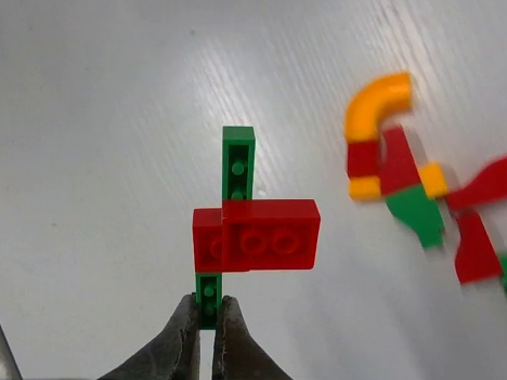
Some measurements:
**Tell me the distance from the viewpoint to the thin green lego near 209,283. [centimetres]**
13.2 centimetres

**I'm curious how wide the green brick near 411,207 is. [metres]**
0.018 metres

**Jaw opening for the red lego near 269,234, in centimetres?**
2.3 centimetres

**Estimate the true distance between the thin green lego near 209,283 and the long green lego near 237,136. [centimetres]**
4.8 centimetres

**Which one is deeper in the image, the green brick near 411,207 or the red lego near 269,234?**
the green brick

